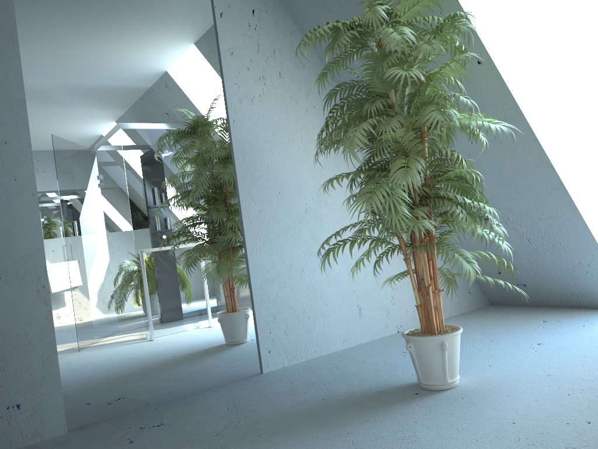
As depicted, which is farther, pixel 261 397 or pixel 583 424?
pixel 261 397

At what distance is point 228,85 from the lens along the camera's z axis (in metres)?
3.17

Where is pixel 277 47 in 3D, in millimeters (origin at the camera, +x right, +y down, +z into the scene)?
(-140, -1164, 3400)

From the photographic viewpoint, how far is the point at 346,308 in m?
3.51

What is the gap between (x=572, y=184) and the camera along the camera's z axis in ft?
10.3

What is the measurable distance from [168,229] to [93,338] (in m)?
0.69

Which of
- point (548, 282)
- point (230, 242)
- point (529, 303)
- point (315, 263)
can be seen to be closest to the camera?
point (230, 242)

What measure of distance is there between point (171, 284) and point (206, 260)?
0.25 m

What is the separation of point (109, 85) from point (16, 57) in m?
0.45

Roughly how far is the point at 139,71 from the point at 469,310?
3.06 meters

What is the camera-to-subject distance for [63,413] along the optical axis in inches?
98.4

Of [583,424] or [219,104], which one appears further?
[219,104]

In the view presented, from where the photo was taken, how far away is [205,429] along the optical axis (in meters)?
2.28

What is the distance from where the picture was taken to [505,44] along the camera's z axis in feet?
9.50

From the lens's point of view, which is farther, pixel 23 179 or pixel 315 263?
pixel 315 263

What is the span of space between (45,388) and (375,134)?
1952 millimetres

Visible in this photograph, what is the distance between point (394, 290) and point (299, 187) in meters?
1.07

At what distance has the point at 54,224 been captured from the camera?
2.57 meters

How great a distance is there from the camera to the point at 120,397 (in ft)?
8.74

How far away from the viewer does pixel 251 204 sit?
125 inches

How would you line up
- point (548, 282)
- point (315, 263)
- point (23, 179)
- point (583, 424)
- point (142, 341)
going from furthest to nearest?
point (548, 282) > point (315, 263) > point (142, 341) > point (23, 179) > point (583, 424)

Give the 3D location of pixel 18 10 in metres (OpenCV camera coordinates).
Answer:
(-1.39, -1.06, 2.57)

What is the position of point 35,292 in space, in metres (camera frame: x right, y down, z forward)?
(-1.26, 0.32, 2.48)
